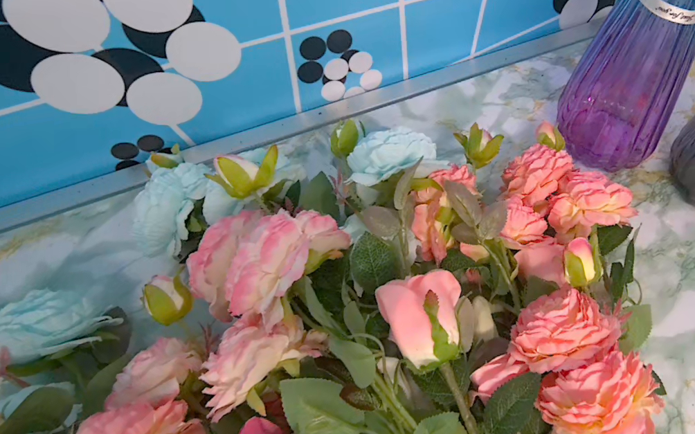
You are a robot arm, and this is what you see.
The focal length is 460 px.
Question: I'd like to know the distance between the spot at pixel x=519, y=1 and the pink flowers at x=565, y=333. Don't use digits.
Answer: Fifteen inches.

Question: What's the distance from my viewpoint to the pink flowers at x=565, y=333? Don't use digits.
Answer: Eleven inches.

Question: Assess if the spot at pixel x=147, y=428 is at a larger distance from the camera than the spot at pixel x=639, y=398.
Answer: Yes.

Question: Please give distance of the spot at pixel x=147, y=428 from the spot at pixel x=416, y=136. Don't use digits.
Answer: Nine inches.

